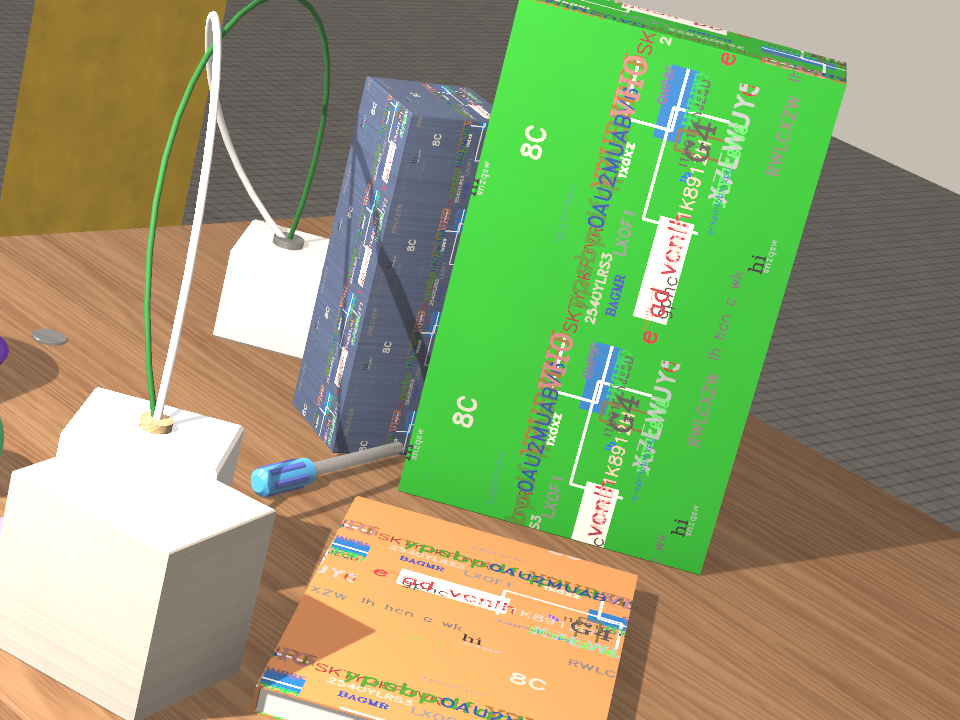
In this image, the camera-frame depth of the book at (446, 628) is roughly 1.27 metres.
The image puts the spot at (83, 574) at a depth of 1.13 metres.
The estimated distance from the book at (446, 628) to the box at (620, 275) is 0.25 metres.
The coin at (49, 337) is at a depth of 1.54 metres.
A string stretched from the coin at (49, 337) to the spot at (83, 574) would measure 0.43 metres.
